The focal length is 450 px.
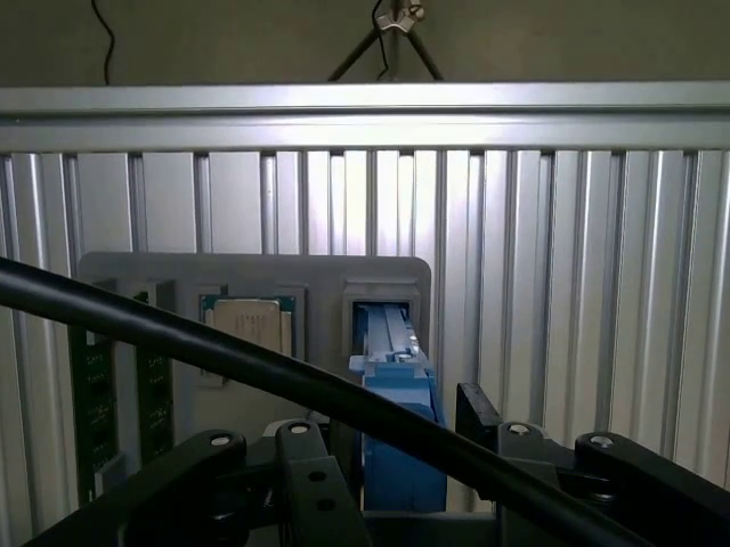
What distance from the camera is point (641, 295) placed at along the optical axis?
0.263 meters

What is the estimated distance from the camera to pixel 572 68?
107.7 centimetres

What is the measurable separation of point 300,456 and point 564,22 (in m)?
1.280

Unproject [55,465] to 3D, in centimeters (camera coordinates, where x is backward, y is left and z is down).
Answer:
(-28.6, 19.9, 12.1)

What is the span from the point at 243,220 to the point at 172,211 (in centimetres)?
4.3

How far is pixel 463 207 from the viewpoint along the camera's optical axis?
0.855 ft

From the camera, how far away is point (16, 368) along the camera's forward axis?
280 millimetres

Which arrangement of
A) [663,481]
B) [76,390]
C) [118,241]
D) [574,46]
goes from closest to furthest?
[663,481], [76,390], [118,241], [574,46]

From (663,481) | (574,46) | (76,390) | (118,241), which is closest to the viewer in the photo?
(663,481)

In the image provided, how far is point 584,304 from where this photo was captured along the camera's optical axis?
10.40 inches

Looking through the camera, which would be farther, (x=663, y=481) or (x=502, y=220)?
(x=502, y=220)

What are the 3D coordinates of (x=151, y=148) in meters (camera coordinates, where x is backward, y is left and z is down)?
(-0.262, 0.126, -0.076)

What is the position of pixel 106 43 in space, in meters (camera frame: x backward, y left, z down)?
(-1.077, 0.627, -0.570)

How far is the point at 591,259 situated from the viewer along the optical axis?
262 mm

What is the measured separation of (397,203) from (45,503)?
0.297 meters

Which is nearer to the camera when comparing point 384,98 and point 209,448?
point 209,448

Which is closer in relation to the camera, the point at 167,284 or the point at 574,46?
the point at 167,284

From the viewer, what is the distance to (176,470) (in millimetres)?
88

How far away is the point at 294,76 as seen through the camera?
106.5cm

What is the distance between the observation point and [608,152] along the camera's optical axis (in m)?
0.256

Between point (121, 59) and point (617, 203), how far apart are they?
120.4 cm

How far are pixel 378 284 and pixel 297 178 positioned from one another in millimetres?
79

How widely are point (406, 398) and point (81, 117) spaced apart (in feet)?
0.878
